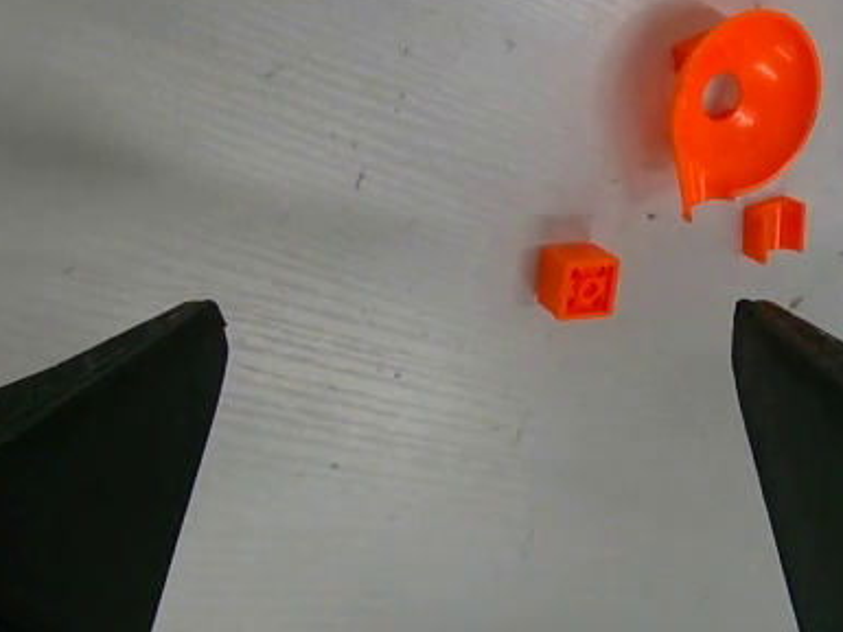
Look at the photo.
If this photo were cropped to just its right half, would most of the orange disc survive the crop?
Yes

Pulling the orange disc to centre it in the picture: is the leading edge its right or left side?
Left

